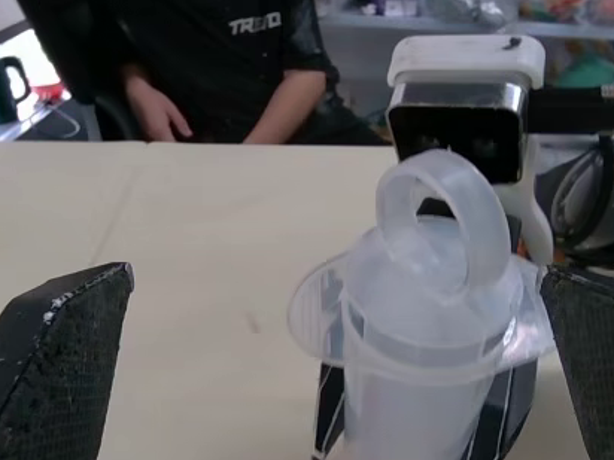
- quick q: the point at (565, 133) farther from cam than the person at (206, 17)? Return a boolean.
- false
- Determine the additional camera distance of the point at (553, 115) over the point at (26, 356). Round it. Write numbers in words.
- five inches
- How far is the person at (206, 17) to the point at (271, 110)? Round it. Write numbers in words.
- eight inches
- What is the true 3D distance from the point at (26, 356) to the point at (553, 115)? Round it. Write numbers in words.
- seven inches
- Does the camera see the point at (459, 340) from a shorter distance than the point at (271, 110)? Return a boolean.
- true
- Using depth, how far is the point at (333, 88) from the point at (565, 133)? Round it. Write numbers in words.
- thirty-eight inches
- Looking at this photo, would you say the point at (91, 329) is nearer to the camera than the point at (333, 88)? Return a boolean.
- true
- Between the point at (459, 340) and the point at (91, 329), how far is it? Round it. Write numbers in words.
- four inches
